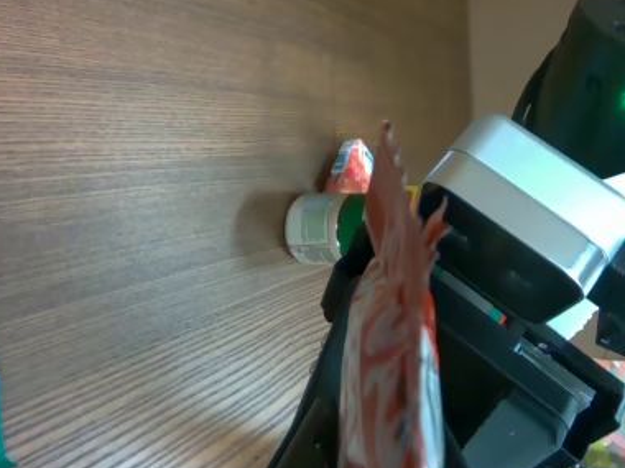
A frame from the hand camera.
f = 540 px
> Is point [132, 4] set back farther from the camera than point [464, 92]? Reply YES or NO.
NO
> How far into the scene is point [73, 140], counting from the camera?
Roughly 33.3 centimetres
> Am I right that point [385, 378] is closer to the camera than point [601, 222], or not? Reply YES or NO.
YES
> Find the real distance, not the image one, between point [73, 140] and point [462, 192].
Roughly 28.4 centimetres
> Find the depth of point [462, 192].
Roughly 11.2 centimetres
